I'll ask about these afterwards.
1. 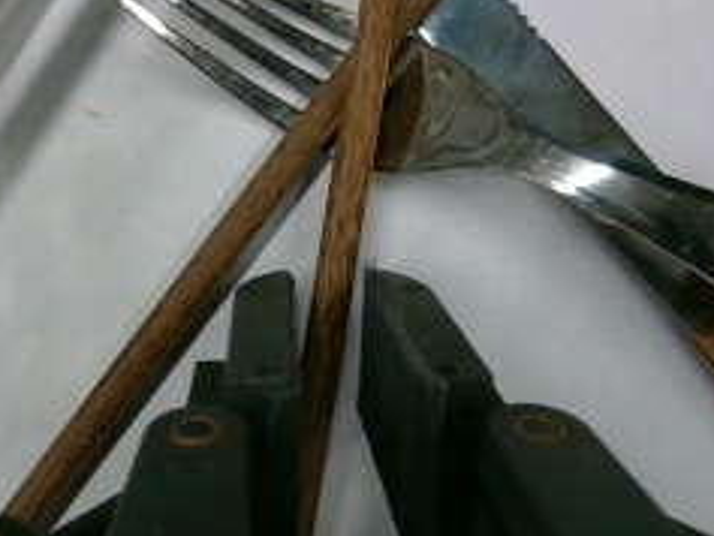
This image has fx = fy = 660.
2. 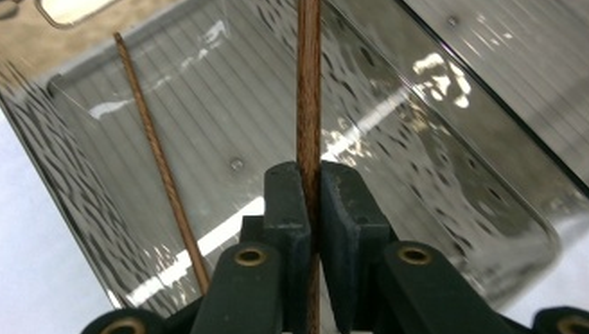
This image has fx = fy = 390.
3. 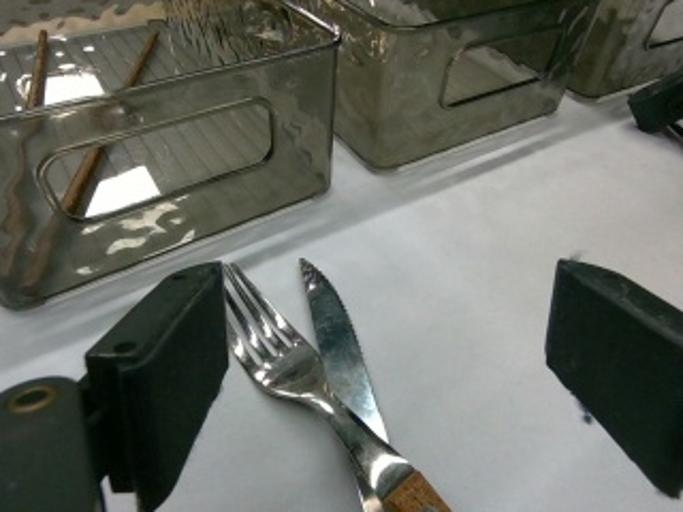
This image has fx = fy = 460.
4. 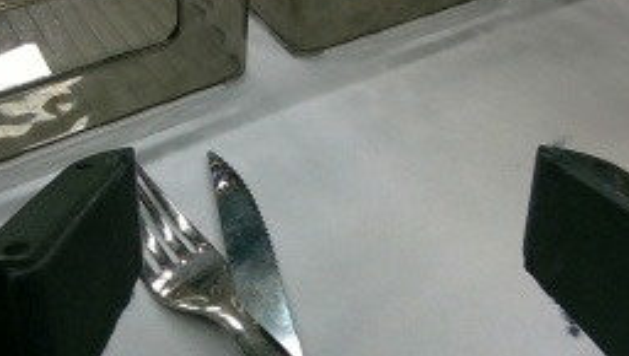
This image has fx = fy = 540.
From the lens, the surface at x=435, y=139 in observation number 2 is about 0.183 m away.
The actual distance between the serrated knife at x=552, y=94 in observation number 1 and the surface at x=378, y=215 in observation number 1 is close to 0.035 m.
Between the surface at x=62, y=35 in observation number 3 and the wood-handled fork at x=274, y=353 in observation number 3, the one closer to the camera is the wood-handled fork at x=274, y=353 in observation number 3.
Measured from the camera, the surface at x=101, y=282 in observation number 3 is 0.192 m away.
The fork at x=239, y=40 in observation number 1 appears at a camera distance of 0.114 m.
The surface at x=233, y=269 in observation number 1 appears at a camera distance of 0.113 m.
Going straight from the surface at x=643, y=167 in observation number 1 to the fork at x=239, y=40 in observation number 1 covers 0.071 m.
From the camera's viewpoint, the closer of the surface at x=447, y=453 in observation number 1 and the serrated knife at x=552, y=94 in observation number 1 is the surface at x=447, y=453 in observation number 1.
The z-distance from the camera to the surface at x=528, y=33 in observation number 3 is 0.234 m.
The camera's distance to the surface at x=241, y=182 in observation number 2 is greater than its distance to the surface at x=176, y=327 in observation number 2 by 0.175 m.
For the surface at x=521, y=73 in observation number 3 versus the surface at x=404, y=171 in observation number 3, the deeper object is the surface at x=521, y=73 in observation number 3.
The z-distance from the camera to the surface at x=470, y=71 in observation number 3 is 0.323 m.
